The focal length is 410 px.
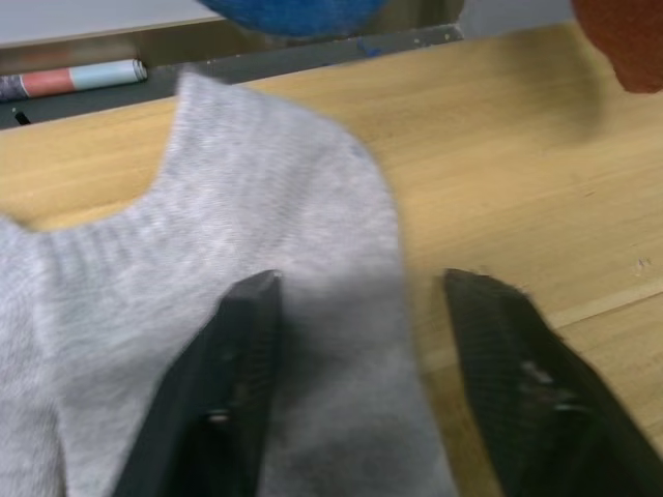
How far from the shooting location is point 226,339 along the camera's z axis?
0.070m

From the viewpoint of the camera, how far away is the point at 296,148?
109mm

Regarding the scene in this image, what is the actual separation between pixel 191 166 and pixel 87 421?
0.063 metres

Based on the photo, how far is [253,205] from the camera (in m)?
0.103

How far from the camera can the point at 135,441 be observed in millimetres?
60

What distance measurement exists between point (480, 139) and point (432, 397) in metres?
0.080

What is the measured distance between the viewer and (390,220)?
4.28 inches

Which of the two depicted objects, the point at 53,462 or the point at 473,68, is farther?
the point at 473,68

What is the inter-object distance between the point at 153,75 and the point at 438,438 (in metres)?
0.958

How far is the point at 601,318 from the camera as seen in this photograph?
0.107 meters

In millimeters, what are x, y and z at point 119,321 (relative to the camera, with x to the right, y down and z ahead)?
(-46, 17, 92)

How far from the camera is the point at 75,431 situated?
0.083m

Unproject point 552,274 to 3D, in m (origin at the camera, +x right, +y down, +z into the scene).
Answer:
(0.064, 0.008, 0.111)

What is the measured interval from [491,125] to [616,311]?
66 millimetres

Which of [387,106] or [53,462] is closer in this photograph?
[53,462]

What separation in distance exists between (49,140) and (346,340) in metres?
0.102

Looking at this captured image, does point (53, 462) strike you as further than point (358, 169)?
No

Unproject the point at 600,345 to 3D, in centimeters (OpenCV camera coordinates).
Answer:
(7.3, 2.6, 10.5)

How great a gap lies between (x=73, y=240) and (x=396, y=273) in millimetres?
79

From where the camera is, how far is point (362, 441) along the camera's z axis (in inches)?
3.40

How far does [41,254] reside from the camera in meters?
0.094
